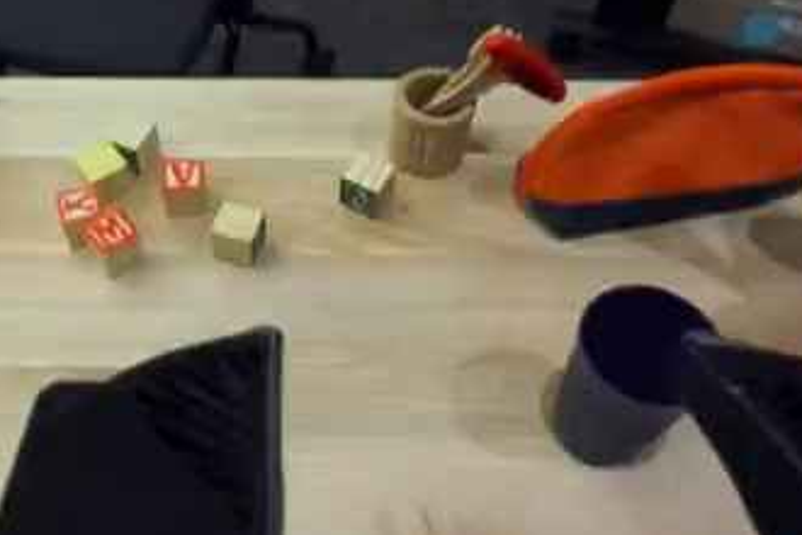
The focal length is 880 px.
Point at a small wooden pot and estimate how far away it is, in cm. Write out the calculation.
Location: (428, 137)
Edge pixels: (427, 176), (436, 67)
Span in pixels = √((436 - 427)² + (176 - 67)²) = 109 px
Real span ≈ 8.0 cm
Distance from the camera = focal length × real span / span in pixels = 880 × 8.0 / 109 = 64.6 cm
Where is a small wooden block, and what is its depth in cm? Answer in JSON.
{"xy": [239, 222], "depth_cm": 60.7}
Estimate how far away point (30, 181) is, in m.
0.669
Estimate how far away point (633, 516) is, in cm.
52.1
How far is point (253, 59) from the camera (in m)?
2.002
